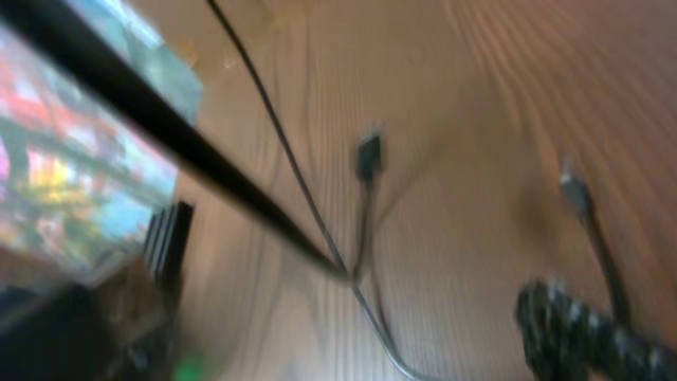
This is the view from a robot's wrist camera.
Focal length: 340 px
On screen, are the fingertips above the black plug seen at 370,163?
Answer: No.
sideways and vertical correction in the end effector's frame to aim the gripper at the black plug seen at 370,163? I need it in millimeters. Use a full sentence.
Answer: The sideways and vertical offset from the gripper's axis to the black plug seen at 370,163 is 32 millimeters to the right and 42 millimeters down.
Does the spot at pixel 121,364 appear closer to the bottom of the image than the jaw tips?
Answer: Yes.
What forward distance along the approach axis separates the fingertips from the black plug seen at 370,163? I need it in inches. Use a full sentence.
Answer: Along the tool axis, the black plug seen at 370,163 sits beyond the tool tip by 9.2 inches.
